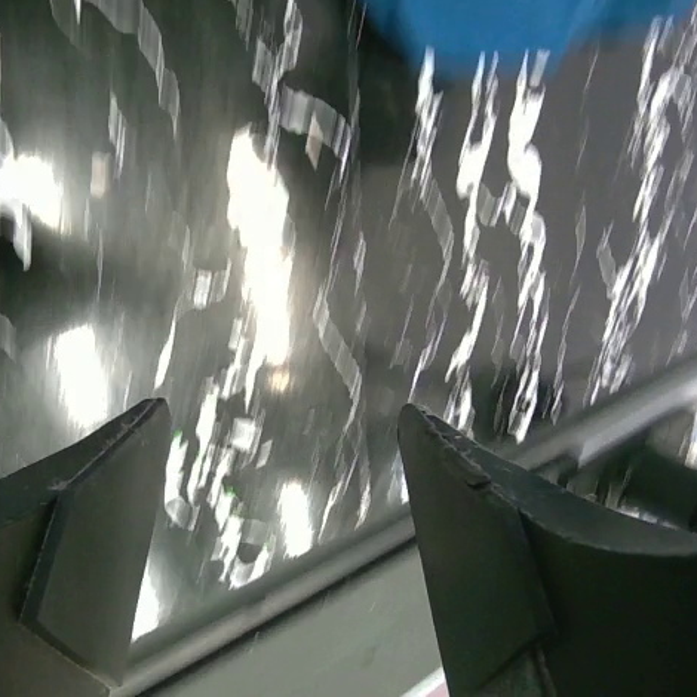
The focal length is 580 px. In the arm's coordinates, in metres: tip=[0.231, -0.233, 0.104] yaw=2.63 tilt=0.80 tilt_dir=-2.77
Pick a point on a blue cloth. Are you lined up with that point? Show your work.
Blue cloth: at (461, 21)
Where the gripper would land, going straight down: (147, 335)
Offset right in the picture ~ 0.136 m
Offset up in the picture ~ 0.127 m
Picture right, in the arm's axes = (cos(yaw), sin(yaw)) = (cos(2.63), sin(2.63)) = (-0.872, 0.490)
Picture up, in the arm's axes = (-sin(yaw), cos(yaw)) = (-0.490, -0.872)
Move = offset right * picture right + offset up * picture up = 0.136 * (-0.872, 0.490) + 0.127 * (-0.490, -0.872) = (-0.181, -0.044) m
New position = tip + move = (0.231, -0.233) + (-0.181, -0.044) = (0.050, -0.277) m
Distance to move = sqrt((-0.181)**2 + (-0.044)**2) = 0.186 m
Lined up (within 0.02 m)? 0.186 >= 0.02, so no
